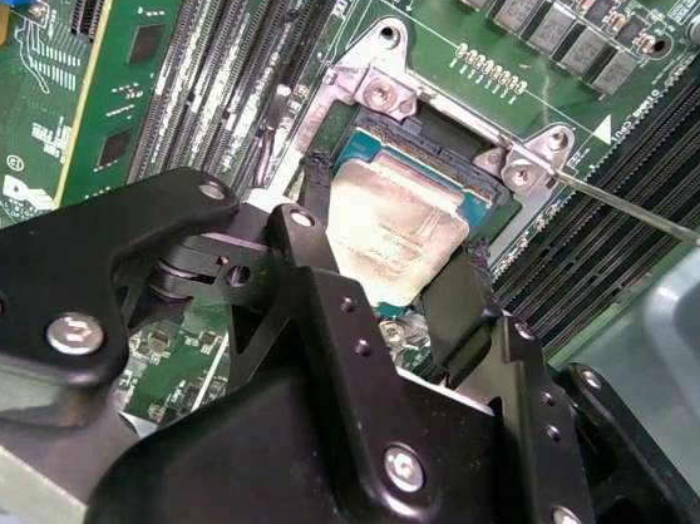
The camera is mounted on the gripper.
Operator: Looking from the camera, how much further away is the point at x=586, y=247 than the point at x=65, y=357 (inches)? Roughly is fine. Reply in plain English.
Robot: Something like 4 in.
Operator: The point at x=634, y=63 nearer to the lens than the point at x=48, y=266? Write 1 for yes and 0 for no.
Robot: 0
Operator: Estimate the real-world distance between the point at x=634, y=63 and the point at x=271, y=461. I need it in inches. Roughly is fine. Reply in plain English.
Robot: roughly 5 in
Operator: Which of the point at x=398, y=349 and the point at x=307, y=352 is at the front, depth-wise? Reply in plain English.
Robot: The point at x=307, y=352 sits closer.
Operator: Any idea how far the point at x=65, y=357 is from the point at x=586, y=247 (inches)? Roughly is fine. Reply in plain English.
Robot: It's about 6 in.
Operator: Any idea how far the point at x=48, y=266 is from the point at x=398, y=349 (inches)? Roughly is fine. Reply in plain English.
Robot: They're about 5 in apart.
